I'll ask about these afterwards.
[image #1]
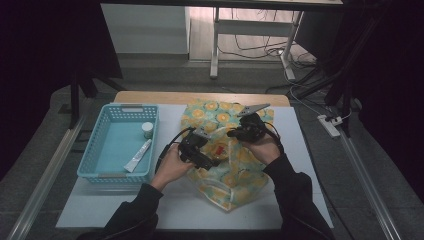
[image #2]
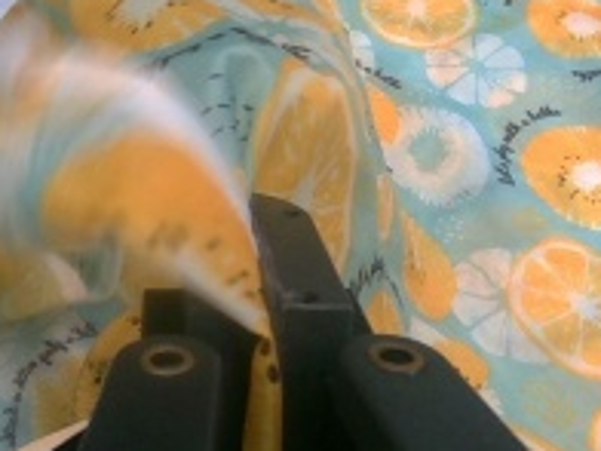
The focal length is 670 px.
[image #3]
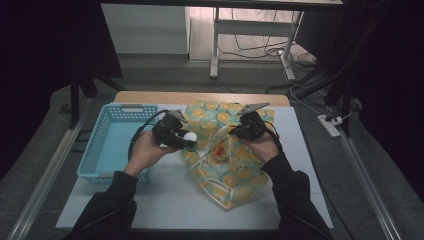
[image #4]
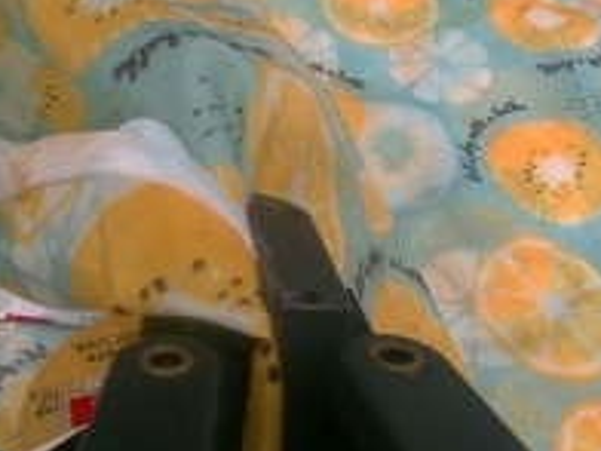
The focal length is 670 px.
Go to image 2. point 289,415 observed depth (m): 0.081
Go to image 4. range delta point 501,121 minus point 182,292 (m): 0.192
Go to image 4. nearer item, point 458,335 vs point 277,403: point 277,403
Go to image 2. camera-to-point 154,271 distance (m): 0.089
